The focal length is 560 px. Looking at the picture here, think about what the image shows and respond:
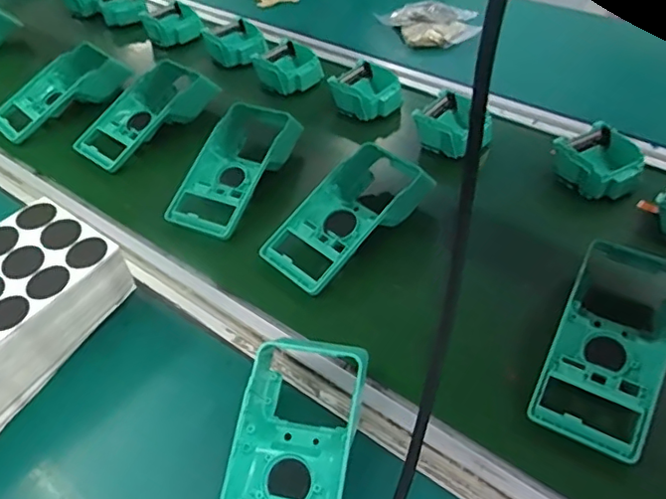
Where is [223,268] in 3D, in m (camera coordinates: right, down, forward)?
(-0.114, 0.020, 0.581)

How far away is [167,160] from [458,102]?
0.358m

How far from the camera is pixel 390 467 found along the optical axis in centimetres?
41.5

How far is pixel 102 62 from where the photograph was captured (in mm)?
763

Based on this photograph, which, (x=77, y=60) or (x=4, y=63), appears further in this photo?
(x=4, y=63)

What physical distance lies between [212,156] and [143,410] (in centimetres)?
30.3

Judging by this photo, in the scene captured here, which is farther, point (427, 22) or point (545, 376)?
point (427, 22)

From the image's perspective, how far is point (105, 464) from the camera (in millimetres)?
426

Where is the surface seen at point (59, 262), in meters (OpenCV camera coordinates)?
(-0.228, 0.011, 0.468)

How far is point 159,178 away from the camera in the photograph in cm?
64.3

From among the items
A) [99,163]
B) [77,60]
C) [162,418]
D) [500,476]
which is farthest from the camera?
[77,60]

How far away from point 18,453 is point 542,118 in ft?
2.151

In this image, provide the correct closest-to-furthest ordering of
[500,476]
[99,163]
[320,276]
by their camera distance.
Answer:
[500,476], [320,276], [99,163]

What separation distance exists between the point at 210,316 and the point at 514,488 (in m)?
0.291

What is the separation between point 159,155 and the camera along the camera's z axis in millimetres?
668

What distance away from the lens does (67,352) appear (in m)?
0.481

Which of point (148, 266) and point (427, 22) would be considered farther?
point (427, 22)

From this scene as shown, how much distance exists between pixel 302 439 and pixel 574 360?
225 mm

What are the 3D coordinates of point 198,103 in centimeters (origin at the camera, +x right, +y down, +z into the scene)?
(-17.6, -19.0, 73.4)

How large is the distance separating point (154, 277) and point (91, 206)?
6.47 inches

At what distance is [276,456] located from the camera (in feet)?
1.306

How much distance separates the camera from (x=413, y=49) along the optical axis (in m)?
0.837

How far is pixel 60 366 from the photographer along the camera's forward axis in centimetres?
48.2
